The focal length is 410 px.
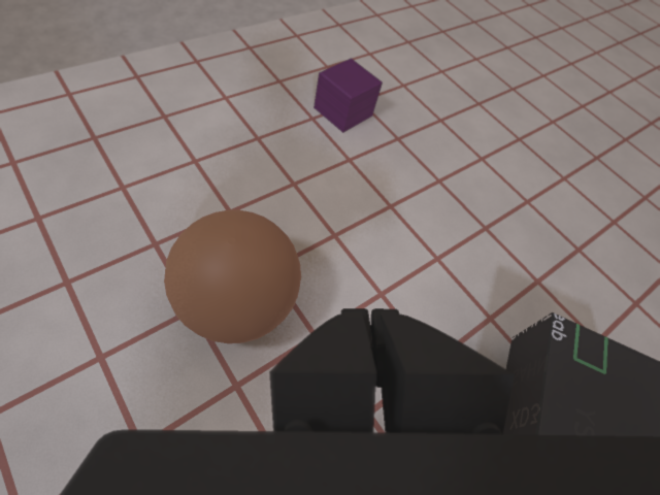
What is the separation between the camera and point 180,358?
213mm

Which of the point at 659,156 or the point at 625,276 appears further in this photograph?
the point at 659,156

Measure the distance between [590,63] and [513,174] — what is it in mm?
221

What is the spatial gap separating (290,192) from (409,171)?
0.095 metres

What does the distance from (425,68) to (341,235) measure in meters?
0.214

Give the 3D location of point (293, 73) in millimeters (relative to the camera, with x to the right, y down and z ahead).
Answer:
(-32, -150, 350)

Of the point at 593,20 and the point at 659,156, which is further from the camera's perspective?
the point at 593,20

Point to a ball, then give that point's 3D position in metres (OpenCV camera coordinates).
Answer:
(232, 276), at (-0.042, 0.013, 0.173)

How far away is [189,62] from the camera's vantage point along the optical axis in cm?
33.7

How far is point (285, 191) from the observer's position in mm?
282

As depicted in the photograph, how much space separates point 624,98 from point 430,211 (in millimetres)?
283

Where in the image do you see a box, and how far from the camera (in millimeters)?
(580, 384), 195 millimeters

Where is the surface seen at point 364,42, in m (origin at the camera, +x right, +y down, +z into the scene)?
(0.033, -0.197, 0.391)

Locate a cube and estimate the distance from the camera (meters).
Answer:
[347,94], 0.293 meters

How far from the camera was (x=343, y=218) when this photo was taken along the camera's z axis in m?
0.277

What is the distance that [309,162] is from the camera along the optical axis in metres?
0.299

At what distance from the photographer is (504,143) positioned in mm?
344

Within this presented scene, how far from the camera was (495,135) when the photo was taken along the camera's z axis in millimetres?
348

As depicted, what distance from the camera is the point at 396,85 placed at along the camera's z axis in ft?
1.194

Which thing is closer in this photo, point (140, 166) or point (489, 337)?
point (489, 337)
